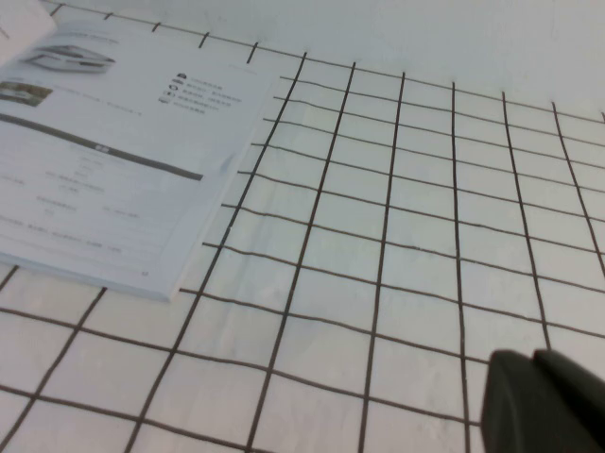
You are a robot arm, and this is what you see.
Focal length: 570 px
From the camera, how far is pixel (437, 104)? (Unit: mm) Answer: 544 mm
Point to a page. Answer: (105, 161)
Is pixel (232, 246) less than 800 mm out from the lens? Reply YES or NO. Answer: YES
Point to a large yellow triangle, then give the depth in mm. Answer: not visible
